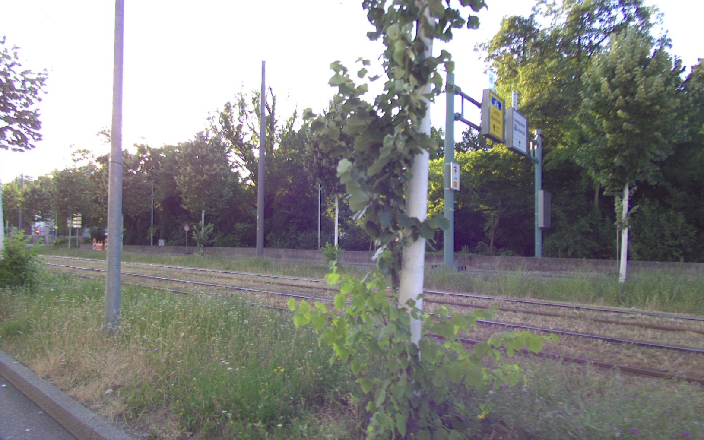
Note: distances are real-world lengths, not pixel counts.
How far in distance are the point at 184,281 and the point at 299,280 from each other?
144 inches

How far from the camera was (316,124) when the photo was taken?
3030 millimetres

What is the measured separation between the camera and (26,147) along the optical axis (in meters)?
9.64

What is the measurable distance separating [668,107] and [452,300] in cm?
694

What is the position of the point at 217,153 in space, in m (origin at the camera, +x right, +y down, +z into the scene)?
(-7.58, -3.61, 23.99)

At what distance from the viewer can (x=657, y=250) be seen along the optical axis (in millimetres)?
20840

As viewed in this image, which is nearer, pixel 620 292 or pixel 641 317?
pixel 641 317

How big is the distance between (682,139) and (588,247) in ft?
42.2

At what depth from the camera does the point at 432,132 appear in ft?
8.83

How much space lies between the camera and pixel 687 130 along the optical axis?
11.6m

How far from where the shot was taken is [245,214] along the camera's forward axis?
42175 mm

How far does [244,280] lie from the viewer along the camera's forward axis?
13.6m

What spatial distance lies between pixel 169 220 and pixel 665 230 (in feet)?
145

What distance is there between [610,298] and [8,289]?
12.9 m

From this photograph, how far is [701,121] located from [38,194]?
5110cm

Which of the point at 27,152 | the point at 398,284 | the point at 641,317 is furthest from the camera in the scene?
the point at 398,284

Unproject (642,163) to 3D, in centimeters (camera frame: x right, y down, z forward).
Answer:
(729, -139, 1121)

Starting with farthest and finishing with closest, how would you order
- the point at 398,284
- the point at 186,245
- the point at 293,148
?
the point at 186,245, the point at 293,148, the point at 398,284

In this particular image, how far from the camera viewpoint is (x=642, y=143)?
448 inches

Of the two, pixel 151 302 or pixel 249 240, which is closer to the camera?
pixel 151 302

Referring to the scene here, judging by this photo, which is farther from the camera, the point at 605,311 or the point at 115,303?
the point at 605,311

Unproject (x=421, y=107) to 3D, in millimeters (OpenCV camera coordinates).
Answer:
(451, -717, 2858)

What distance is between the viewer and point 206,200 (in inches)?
921
